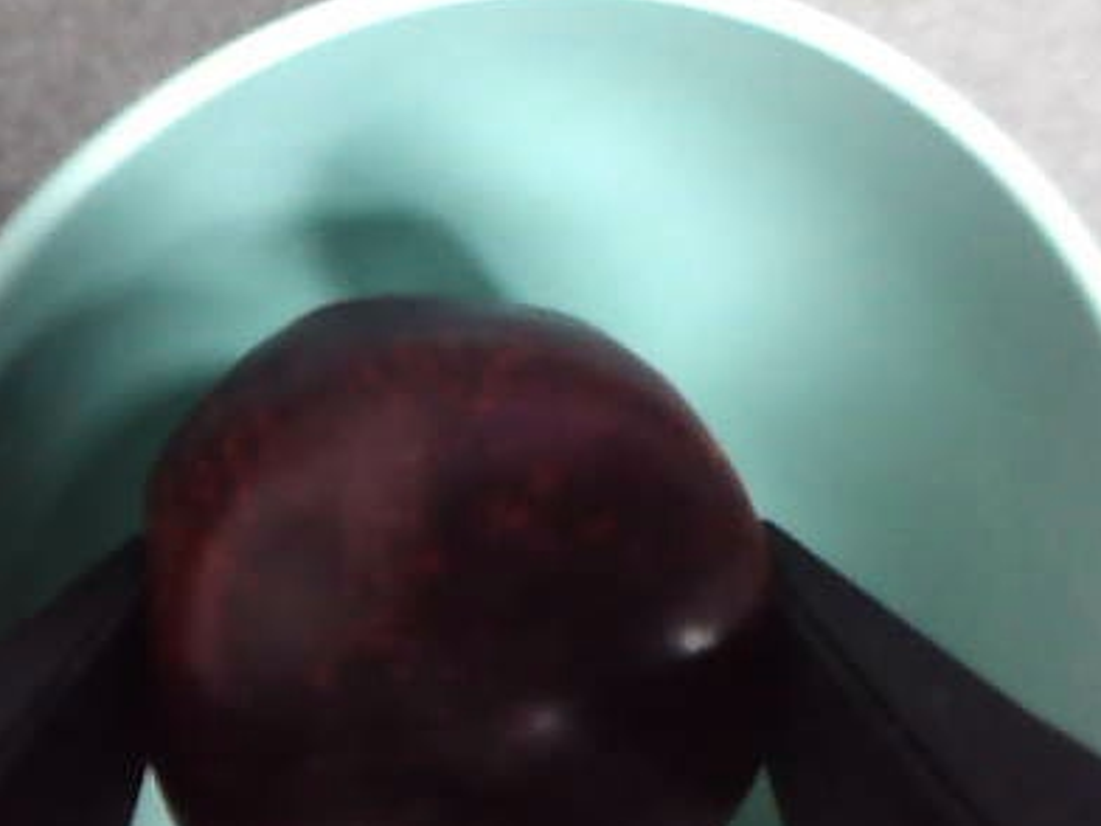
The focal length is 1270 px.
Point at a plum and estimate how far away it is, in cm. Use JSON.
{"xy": [459, 568], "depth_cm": 9.7}
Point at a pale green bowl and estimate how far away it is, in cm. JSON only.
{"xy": [672, 158], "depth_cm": 14.8}
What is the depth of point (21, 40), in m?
0.161
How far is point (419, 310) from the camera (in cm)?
11.5
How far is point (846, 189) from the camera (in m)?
0.139
